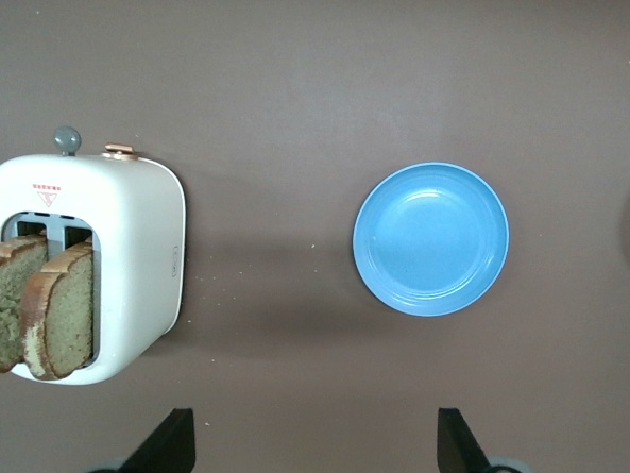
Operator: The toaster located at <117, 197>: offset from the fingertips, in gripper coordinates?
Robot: Left: 19.8 centimetres, up: 10.1 centimetres, forward: 22.0 centimetres.
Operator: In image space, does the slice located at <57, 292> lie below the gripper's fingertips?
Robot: No.
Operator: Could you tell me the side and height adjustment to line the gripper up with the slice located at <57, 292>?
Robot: Left: 22.2 centimetres, up: 2.1 centimetres.
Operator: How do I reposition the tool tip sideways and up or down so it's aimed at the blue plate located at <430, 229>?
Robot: Right: 12.3 centimetres, up: 6.9 centimetres.
